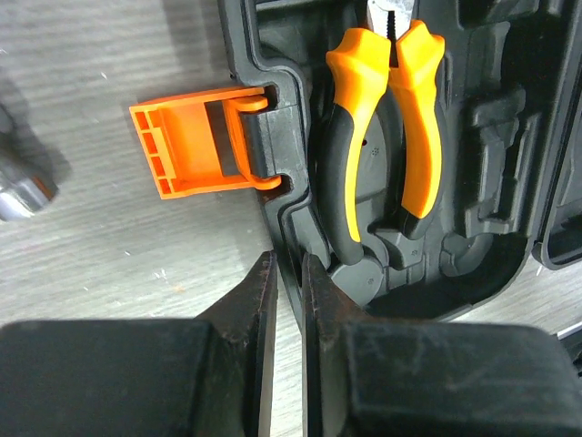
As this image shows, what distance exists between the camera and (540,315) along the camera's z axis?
0.31 meters

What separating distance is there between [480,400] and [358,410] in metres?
0.01

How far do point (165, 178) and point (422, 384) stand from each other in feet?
0.41

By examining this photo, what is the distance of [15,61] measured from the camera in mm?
111

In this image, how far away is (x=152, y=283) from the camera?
0.16 m

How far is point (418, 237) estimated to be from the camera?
16.9 centimetres

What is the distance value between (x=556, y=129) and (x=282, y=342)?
17.7cm

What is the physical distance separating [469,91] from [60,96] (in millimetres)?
165

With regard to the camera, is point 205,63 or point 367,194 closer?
point 205,63

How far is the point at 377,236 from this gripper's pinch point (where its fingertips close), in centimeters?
5.1

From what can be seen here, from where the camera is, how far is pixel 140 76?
125 millimetres

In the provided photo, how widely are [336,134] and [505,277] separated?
0.15 meters

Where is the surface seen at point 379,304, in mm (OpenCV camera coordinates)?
(48, 46, 194)

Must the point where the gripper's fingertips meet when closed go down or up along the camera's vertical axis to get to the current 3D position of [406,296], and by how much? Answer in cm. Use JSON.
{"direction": "down", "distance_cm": 2.6}

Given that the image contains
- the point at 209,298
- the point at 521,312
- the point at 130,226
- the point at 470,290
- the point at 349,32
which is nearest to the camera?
the point at 349,32

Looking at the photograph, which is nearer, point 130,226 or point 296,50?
point 296,50

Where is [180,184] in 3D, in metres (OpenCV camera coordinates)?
(-0.044, -0.014, 0.142)

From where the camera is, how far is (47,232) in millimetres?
136

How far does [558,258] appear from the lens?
226mm

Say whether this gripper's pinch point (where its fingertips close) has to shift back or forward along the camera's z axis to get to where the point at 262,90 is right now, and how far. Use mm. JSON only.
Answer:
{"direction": "back", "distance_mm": 32}

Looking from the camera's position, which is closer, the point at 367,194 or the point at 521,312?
the point at 367,194

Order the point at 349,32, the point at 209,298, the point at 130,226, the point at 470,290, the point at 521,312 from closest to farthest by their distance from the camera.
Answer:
the point at 349,32
the point at 130,226
the point at 209,298
the point at 470,290
the point at 521,312

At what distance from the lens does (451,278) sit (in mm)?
212

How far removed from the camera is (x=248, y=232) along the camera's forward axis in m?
0.17

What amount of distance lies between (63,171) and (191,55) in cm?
6.3

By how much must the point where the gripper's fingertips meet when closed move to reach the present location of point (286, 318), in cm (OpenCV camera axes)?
(0.0, 3.8, 5.2)

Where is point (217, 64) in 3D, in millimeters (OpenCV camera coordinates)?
(-27, -58, 133)
